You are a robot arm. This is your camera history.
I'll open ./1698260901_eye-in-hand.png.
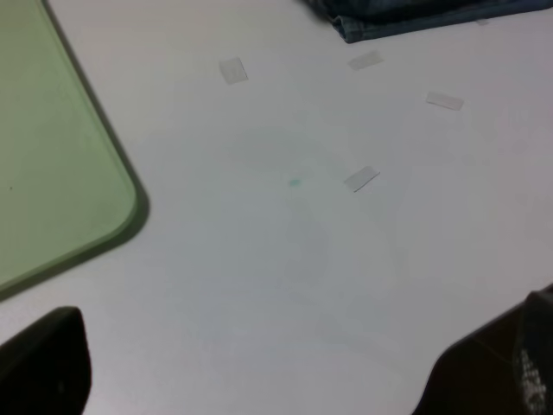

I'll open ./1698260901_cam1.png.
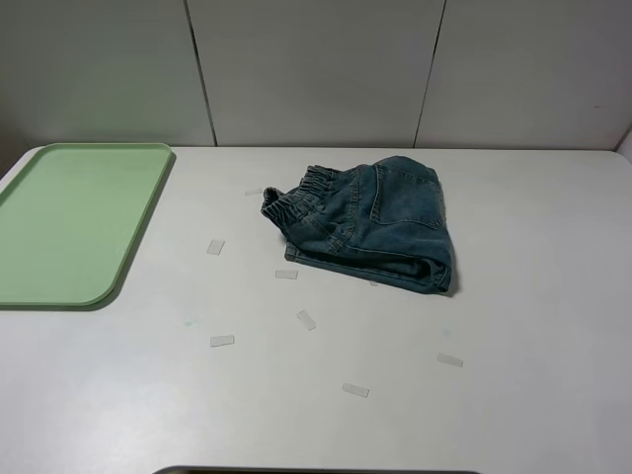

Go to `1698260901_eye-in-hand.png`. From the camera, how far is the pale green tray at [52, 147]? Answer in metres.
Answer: About 0.388 meters
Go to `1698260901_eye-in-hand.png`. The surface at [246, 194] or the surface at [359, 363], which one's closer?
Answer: The surface at [359, 363]
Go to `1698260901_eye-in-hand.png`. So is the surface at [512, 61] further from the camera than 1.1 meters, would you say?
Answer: No
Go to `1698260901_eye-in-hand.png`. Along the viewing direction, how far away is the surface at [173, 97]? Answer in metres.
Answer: About 0.424 meters
